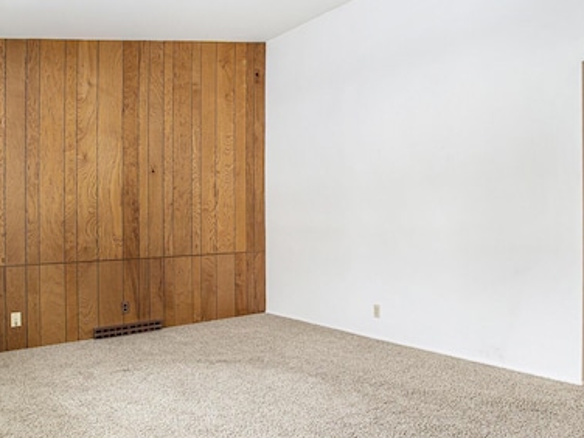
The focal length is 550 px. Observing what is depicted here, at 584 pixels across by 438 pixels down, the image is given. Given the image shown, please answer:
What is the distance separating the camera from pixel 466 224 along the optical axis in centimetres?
379

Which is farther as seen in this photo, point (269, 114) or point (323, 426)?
point (269, 114)

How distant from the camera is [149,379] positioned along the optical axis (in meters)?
3.58

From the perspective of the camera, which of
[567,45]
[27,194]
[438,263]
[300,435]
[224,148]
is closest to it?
[300,435]

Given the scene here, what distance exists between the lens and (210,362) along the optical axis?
394 cm

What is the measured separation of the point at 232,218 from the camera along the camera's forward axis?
560 centimetres

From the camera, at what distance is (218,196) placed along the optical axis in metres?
5.54

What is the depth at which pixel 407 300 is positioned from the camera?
424 centimetres

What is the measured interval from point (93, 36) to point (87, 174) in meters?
1.20

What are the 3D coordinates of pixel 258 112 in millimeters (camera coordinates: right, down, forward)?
(-338, -1109, 5762)

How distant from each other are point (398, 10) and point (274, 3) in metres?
1.06

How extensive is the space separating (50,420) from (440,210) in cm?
279

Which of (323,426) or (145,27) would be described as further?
(145,27)

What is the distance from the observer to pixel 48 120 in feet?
15.8

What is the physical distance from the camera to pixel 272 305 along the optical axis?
5.73 meters

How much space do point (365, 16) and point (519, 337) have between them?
286 centimetres

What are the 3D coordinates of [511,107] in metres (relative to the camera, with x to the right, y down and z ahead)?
(1.45, -0.73, 3.52)

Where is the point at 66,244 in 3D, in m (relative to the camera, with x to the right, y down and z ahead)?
(-1.92, 0.22, 4.85)

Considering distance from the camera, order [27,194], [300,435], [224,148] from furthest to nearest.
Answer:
[224,148] → [27,194] → [300,435]

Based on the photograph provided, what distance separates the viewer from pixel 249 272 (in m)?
5.70

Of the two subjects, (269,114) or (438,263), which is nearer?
(438,263)

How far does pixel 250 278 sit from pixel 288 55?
7.55ft

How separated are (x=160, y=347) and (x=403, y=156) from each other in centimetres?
247
